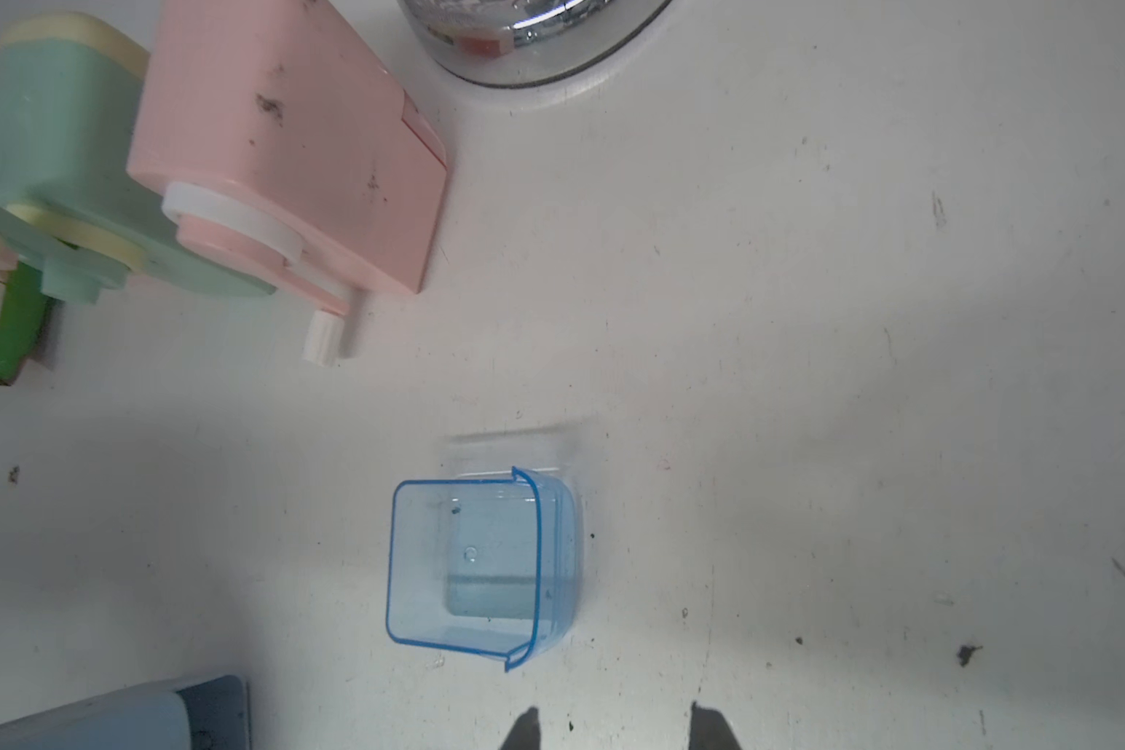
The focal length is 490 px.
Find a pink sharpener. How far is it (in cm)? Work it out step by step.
Location: (290, 158)
Endpoints: (178, 237), (383, 67)
Apparent span = sqrt((383 - 178)**2 + (237 - 67)**2) = 266 px
True span ~ 8.4 cm
Distance from the camera = focal length * true span / apparent span = 490 * 8.4 / 266 = 15.5 cm
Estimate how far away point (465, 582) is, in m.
0.18
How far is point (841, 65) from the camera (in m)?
0.17
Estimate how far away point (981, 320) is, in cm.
14.5
